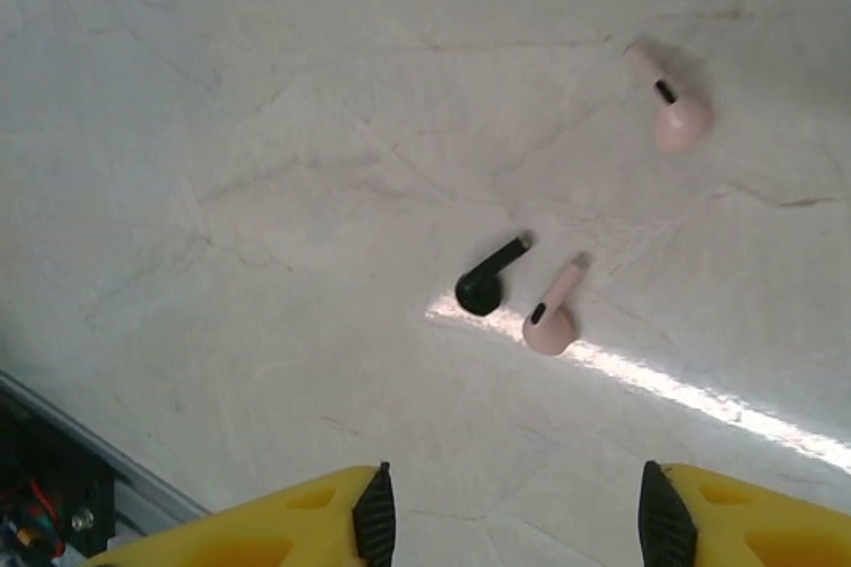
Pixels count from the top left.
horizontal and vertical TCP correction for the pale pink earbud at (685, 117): right: 5 cm, up: 3 cm
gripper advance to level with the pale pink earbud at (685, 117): 11 cm
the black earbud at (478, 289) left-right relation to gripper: left
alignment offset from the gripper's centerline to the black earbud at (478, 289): left: 1 cm, down: 3 cm
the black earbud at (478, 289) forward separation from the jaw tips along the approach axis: 12 cm
